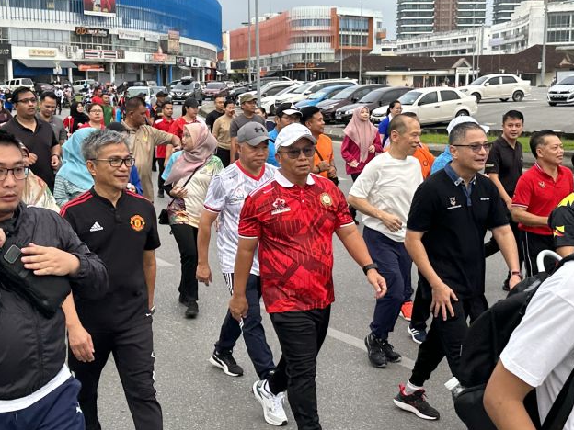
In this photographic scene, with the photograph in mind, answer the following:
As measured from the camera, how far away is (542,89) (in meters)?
63.5

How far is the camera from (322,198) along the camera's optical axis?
4.03m

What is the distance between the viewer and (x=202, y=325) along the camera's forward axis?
642 cm

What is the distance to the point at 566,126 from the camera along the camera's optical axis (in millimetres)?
26260

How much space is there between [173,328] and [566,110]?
3170 centimetres

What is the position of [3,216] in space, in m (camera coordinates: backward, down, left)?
(-2.52, 0.00, 0.98)

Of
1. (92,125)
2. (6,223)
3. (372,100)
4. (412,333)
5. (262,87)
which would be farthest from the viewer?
(262,87)

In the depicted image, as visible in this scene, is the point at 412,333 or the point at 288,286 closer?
the point at 288,286

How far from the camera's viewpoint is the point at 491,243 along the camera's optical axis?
645 cm

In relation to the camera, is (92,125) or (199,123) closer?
(199,123)

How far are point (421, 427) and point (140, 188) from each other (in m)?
3.42

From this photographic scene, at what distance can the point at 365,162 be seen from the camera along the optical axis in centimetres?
1001

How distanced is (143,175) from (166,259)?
152cm

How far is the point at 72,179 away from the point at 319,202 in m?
2.11

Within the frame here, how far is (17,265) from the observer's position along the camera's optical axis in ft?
7.70

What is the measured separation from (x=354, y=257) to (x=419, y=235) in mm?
401

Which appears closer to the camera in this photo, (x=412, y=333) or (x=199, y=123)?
(x=412, y=333)

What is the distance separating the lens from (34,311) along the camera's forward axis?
247cm

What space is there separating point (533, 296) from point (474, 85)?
3981cm

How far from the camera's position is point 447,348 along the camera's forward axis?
4307 mm

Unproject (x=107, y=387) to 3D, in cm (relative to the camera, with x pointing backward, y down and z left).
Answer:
(-496, 116, 121)

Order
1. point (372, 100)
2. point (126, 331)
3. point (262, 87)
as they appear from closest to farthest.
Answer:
1. point (126, 331)
2. point (372, 100)
3. point (262, 87)

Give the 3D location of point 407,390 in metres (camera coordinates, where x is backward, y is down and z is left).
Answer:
(-4.65, 1.08, -0.74)
